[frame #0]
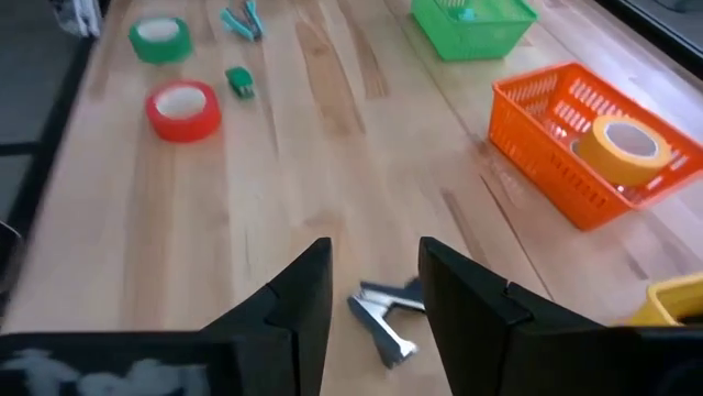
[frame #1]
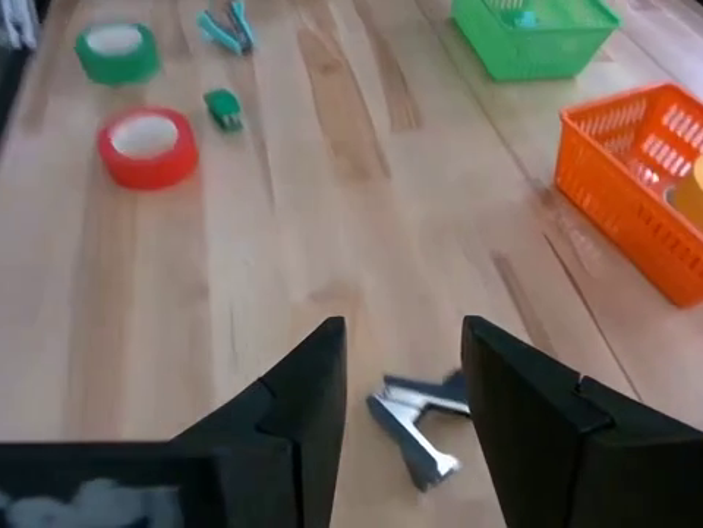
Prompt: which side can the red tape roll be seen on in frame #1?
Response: Left.

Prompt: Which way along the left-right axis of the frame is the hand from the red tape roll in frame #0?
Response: Right.

